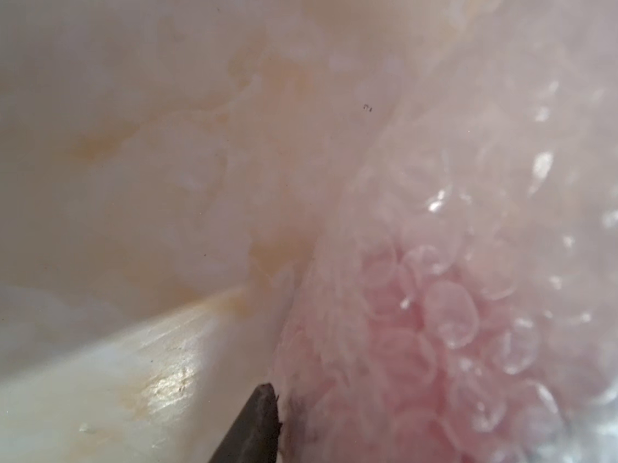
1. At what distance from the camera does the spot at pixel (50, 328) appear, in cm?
10.9
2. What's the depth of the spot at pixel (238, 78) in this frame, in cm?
11.0
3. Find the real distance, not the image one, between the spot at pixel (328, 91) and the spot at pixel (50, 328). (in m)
0.104
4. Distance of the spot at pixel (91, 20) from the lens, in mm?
95
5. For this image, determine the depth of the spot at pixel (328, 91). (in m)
0.121
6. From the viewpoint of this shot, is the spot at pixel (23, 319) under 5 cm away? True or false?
False.
